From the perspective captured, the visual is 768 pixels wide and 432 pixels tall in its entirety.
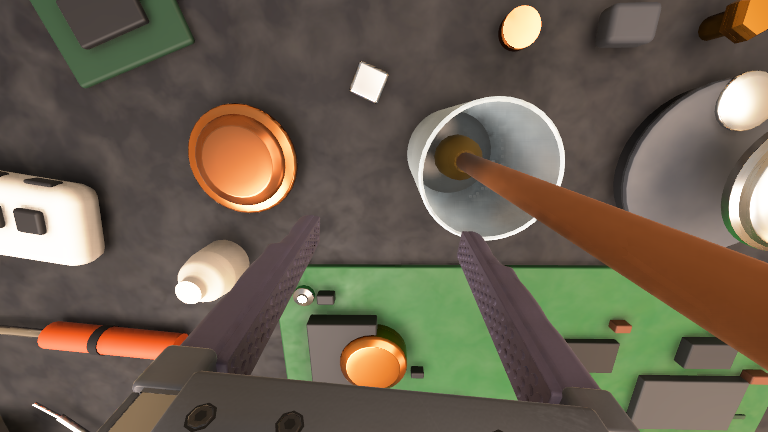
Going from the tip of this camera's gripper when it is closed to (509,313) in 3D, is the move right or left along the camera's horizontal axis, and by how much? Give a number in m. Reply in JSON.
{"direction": "right", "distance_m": 0.040}

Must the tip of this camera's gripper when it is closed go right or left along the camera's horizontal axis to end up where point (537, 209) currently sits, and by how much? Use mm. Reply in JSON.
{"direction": "right", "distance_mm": 57}

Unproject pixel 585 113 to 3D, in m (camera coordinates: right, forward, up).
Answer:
(0.219, 0.313, 0.111)

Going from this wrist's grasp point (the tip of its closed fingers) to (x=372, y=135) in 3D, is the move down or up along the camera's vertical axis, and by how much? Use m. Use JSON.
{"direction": "up", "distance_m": 0.103}

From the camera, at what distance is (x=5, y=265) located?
388mm

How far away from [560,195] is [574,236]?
19mm

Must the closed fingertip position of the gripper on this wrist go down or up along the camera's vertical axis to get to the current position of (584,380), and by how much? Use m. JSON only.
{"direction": "down", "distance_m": 0.031}

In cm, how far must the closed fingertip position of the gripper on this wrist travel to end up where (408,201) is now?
18.4

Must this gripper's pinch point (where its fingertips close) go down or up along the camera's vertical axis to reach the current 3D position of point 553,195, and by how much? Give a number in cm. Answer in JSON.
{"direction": "up", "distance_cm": 2.0}

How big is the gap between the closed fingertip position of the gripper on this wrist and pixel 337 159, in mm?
192

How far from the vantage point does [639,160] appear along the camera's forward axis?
30.1cm

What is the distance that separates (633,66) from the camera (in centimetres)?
29.8

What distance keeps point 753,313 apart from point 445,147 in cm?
23.4

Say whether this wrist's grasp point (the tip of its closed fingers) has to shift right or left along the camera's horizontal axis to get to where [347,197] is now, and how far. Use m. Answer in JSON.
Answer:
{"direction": "left", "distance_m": 0.047}

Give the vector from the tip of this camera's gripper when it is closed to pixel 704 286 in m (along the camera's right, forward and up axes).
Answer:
(0.056, -0.114, -0.001)

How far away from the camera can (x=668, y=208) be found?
12.43 inches

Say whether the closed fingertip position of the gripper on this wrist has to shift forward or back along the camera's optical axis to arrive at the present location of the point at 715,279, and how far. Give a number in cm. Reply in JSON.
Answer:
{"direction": "back", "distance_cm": 11.5}

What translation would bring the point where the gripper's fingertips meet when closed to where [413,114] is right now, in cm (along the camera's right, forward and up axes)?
(2.9, 14.9, 12.4)

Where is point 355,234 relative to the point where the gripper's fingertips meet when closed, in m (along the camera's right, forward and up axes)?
(-0.039, 0.194, -0.011)
